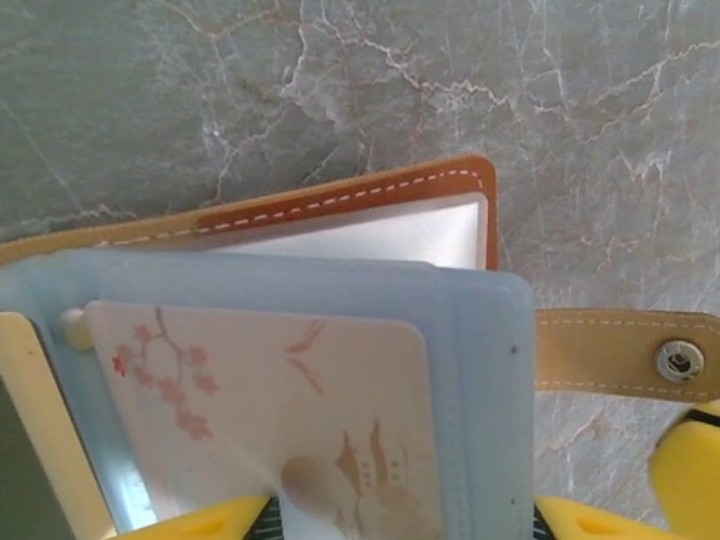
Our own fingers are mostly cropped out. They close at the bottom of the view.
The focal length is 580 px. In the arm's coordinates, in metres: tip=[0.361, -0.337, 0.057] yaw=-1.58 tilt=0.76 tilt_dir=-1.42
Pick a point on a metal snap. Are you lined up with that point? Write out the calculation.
Metal snap: at (680, 358)
Spot straight below the gripper: (399, 523)
Error right in the picture ≈ 0.067 m
Error up in the picture ≈ 0.012 m
Picture right, in the arm's axes = (cos(yaw), sin(yaw)) = (cos(-1.58), sin(-1.58)) = (-0.009, -1.000)
Picture up, in the arm's axes = (-sin(yaw), cos(yaw)) = (1.000, -0.009)
Move = error right × picture right + error up × picture up = 0.067 × (-0.009, -1.000) + 0.012 × (1.000, -0.009) = (0.011, -0.067) m
Goal = tip + move = (0.361, -0.337) + (0.011, -0.067) = (0.372, -0.404) m
Length of the move = √(0.011² + (-0.067)²) = 0.068 m
Lined up (within 0.02 m)? 0.068 ≥ 0.02, so no
